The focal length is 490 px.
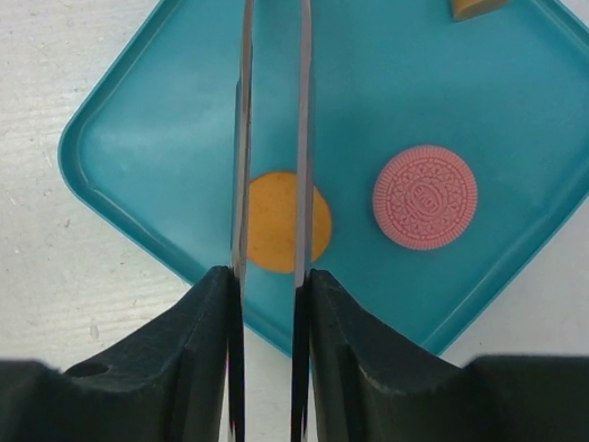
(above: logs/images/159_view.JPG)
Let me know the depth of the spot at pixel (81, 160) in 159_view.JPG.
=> about 204 mm
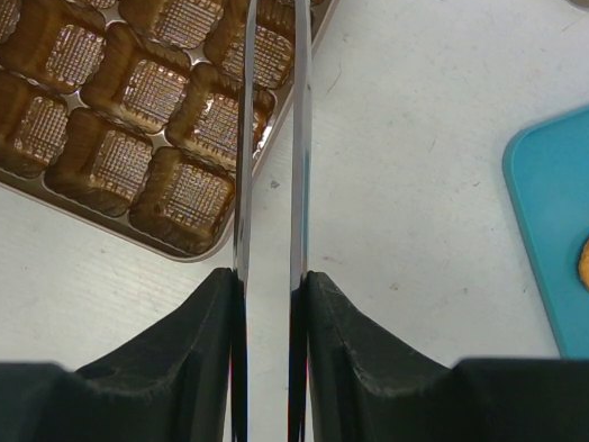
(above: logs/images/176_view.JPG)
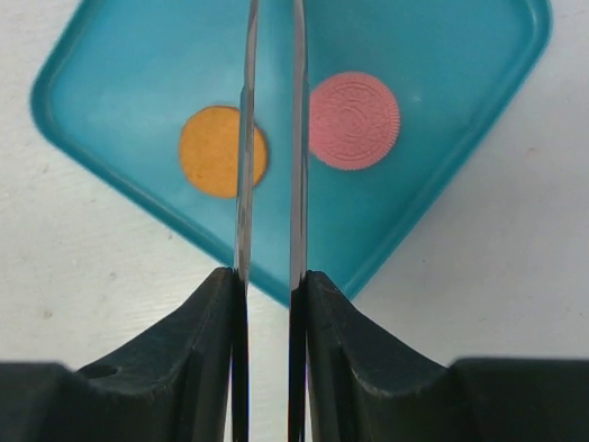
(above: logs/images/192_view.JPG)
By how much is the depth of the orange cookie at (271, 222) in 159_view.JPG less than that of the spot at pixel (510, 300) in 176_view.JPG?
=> 97 mm
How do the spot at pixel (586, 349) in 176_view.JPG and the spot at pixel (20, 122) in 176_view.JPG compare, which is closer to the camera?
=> the spot at pixel (20, 122) in 176_view.JPG
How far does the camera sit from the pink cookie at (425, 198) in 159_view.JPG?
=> about 211 mm
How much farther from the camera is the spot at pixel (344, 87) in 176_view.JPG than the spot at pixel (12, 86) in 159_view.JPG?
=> 81 mm
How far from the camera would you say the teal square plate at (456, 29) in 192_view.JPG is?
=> about 225 mm
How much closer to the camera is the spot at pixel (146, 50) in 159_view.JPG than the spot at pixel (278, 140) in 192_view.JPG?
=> 35 mm
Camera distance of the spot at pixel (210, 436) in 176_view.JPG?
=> about 91 mm
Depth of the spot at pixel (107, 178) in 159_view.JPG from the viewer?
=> about 206 mm
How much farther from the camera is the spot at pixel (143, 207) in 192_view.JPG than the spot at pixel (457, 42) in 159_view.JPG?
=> 36 mm
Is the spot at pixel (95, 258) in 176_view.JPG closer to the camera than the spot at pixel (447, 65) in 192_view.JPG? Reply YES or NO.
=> NO
